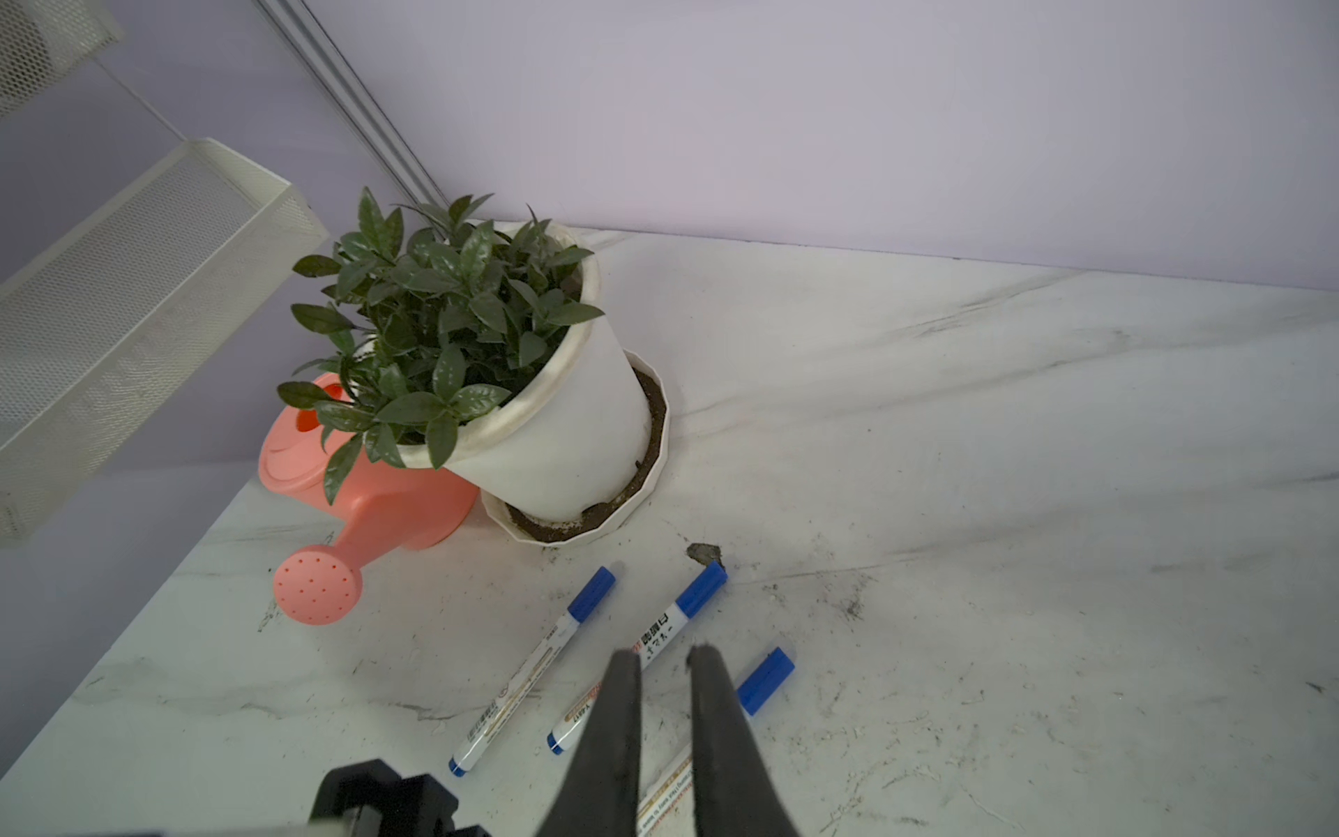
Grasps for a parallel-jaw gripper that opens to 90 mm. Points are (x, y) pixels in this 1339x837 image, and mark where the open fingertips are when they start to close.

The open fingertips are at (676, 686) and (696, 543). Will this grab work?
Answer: Yes

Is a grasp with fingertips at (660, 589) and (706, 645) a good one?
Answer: Yes

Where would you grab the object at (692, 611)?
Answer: [[669, 589], [704, 635]]

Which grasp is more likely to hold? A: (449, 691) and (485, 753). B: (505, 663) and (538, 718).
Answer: B

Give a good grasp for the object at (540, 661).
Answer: [[526, 646], [554, 688]]

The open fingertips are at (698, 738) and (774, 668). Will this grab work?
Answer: No

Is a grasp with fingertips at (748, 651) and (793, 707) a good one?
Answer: Yes

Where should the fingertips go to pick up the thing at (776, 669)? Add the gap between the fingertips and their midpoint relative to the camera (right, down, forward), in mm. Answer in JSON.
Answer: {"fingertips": [[746, 652], [792, 712]], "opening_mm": 35, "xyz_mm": [59, 140, 258]}

